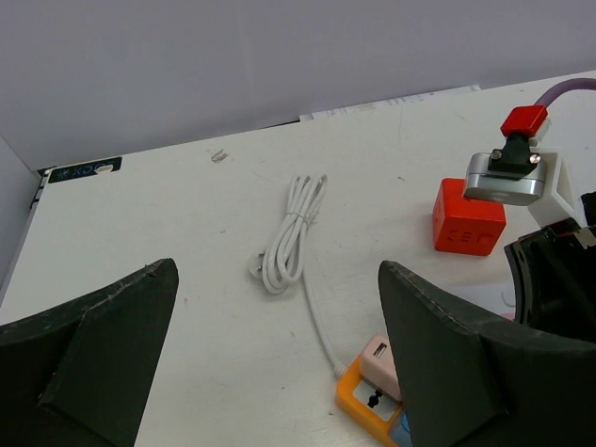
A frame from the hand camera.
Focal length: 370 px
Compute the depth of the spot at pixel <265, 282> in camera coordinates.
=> ~37.7 centimeters
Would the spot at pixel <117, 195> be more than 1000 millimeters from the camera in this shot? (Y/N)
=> N
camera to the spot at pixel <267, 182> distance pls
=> ~51.5 centimeters
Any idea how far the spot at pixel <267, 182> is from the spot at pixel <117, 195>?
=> ~21.7 centimeters
